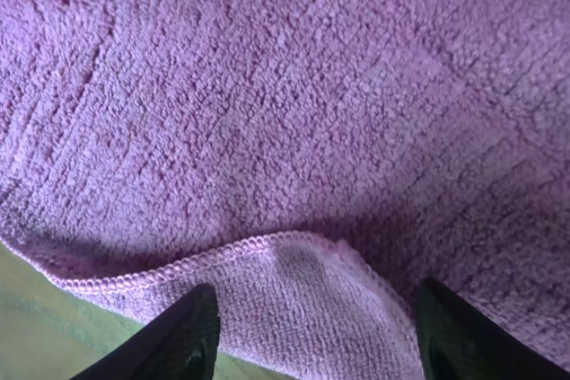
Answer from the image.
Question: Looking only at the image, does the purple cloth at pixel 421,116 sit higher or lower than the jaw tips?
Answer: higher

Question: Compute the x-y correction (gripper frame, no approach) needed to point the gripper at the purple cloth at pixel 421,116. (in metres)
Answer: right 0.031 m, then up 0.044 m

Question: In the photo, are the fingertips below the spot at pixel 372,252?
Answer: yes

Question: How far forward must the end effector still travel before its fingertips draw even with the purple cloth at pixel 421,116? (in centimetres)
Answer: 2.7 cm

